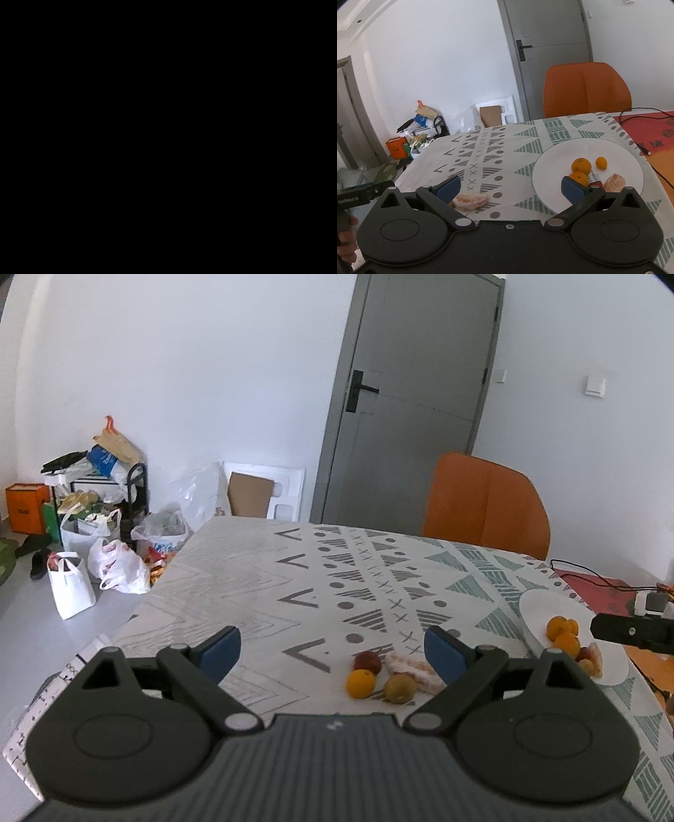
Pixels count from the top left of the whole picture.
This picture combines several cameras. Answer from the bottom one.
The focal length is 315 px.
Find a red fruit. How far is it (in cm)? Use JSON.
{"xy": [367, 660], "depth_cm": 26.9}
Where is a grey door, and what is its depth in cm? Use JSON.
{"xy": [412, 396], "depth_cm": 154.5}
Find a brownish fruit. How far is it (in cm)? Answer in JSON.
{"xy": [399, 688], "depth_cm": 24.5}
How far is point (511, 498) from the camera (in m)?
0.861
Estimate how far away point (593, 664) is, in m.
0.293
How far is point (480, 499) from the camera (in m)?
0.852
